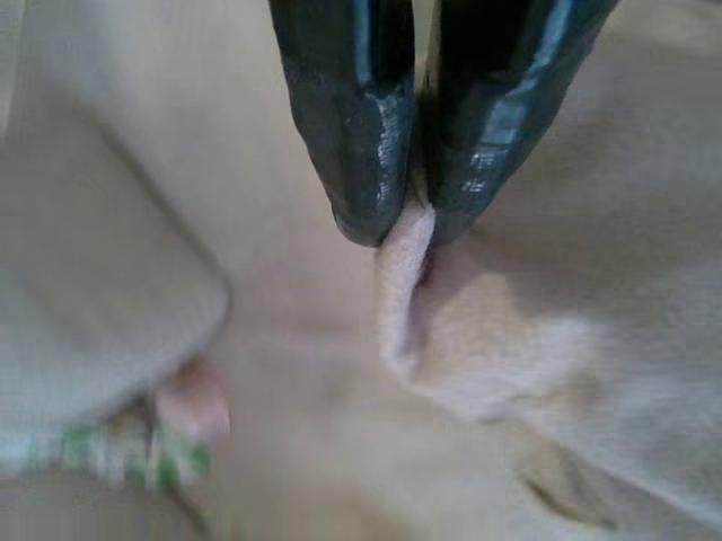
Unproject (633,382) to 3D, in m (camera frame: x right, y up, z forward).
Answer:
(0.052, -0.020, 0.088)

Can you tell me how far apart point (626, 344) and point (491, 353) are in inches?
0.99

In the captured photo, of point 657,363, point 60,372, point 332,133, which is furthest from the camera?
point 60,372

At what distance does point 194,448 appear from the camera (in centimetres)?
53.3

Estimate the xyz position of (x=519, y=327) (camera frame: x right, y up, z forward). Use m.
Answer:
(0.031, -0.010, 0.092)

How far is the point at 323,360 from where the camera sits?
356mm

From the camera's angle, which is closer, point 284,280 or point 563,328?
point 563,328

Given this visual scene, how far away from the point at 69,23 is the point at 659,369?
41.6 cm

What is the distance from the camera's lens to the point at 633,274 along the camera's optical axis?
91mm

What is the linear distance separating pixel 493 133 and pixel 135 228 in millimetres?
347

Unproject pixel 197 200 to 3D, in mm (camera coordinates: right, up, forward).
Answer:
(-126, 59, 342)

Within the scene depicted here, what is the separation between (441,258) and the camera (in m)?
0.102

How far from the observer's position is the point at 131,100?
32.9cm

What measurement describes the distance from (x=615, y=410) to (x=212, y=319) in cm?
32.2

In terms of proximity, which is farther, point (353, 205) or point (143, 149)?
point (143, 149)

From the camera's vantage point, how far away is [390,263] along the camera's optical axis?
0.080m

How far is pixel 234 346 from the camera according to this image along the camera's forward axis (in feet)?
1.318

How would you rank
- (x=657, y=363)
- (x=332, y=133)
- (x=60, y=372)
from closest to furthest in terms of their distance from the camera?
(x=332, y=133) → (x=657, y=363) → (x=60, y=372)

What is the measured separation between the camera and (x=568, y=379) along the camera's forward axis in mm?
93

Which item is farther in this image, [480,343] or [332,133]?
[480,343]

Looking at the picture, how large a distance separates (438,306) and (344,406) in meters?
0.291

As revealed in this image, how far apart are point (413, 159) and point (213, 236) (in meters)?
0.306

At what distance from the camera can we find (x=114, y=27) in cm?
30.7
